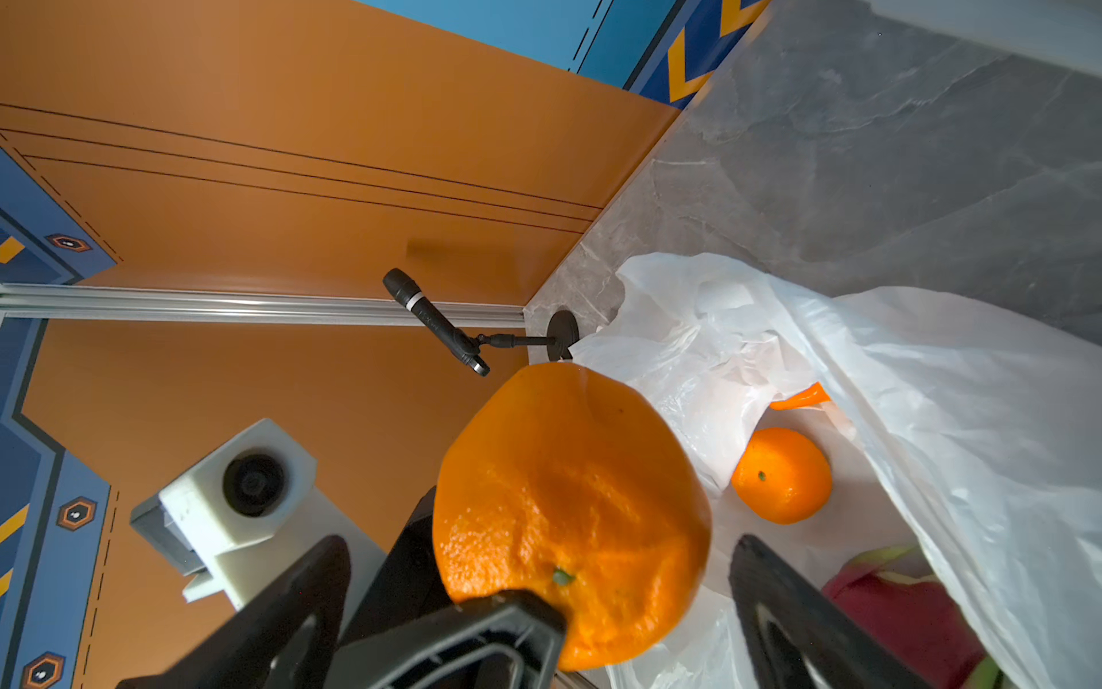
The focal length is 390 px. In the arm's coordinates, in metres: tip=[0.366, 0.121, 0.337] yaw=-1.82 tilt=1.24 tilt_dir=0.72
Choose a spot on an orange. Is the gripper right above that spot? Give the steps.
Orange: pixel (571, 513)
Where the gripper would land: (533, 554)
Offset right in the image ≈ 0.008 m
Offset up in the image ≈ 0.011 m
Image right, in the arm's axes = (cos(yaw), sin(yaw)) = (cos(-1.82), sin(-1.82)) = (-0.247, -0.969)
Image up, in the arm's axes = (-sin(yaw), cos(yaw)) = (0.969, -0.247)
Move = offset right · image right + offset up · image up = 0.008 · (-0.247, -0.969) + 0.011 · (0.969, -0.247) = (0.009, -0.010) m
Target = tip + move = (0.366, 0.121) + (0.009, -0.010) = (0.375, 0.111) m
Length of the move = √(0.009² + (-0.010)²) = 0.013 m
Lined up (within 0.02 m)? 0.013 < 0.02, so yes
